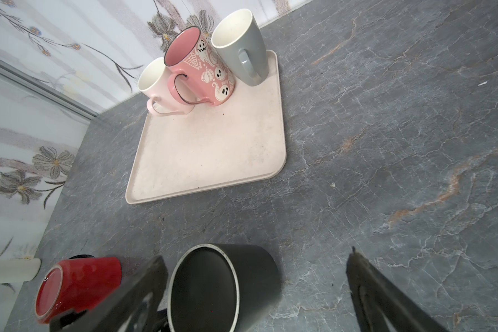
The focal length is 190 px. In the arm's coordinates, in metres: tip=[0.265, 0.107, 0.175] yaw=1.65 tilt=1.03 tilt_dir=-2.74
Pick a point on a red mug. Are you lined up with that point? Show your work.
Red mug: at (79, 281)
Going straight down, the gripper lands at: (317, 265)
Gap right in the image ≈ -0.369 m
Gap up in the image ≈ -0.020 m
Image right, in the arm's axes = (cos(yaw), sin(yaw)) = (cos(1.65), sin(1.65)) = (-0.079, 0.997)
Image up, in the arm's axes = (-sin(yaw), cos(yaw)) = (-0.997, -0.079)
Move = gap right * image right + gap up * image up = -0.369 * (-0.079, 0.997) + (-0.020) * (-0.997, -0.079) = (0.049, -0.366) m
Target = tip + move = (0.265, 0.107) + (0.049, -0.366) = (0.314, -0.259) m
Length of the move = sqrt(0.049^2 + (-0.366)^2) = 0.369 m
Lined up (within 0.02 m)? 0.369 >= 0.02, so no
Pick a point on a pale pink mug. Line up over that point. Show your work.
Pale pink mug: at (162, 105)
Going straight down, the gripper lands at: (317, 265)
Gap right in the image ≈ -0.261 m
Gap up in the image ≈ 0.283 m
Image right, in the arm's axes = (cos(yaw), sin(yaw)) = (cos(1.65), sin(1.65)) = (-0.079, 0.997)
Image up, in the arm's axes = (-sin(yaw), cos(yaw)) = (-0.997, -0.079)
Move = gap right * image right + gap up * image up = -0.261 * (-0.079, 0.997) + 0.283 * (-0.997, -0.079) = (-0.262, -0.283) m
Target = tip + move = (0.265, 0.107) + (-0.262, -0.283) = (0.003, -0.176) m
Length of the move = sqrt((-0.262)^2 + (-0.283)^2) = 0.386 m
Lined up before moving (within 0.02 m)? 0.386 >= 0.02, so no
